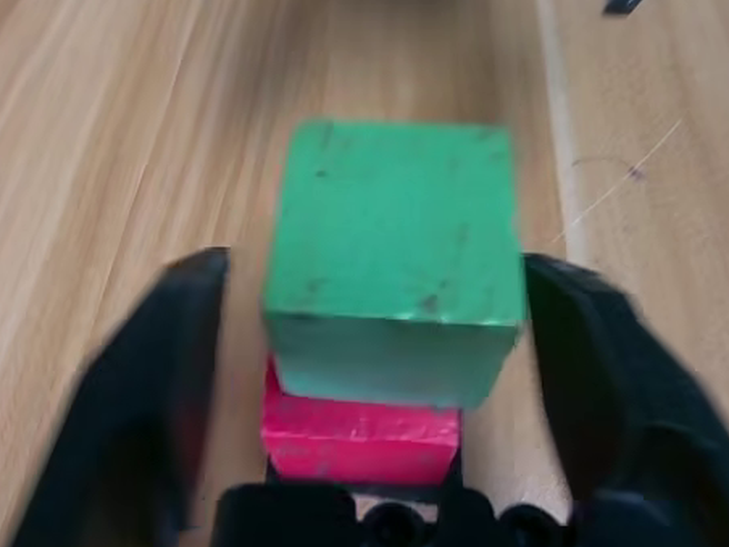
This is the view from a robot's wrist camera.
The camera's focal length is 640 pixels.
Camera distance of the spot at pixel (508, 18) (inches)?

9.8 inches.

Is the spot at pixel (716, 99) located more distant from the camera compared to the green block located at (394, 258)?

Yes.

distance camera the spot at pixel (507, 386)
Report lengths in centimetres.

16.8 centimetres.

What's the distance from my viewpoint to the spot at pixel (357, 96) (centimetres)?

22.6 centimetres.

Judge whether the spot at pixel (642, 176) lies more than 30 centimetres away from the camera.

No.

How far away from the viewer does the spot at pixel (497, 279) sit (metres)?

0.090 metres.

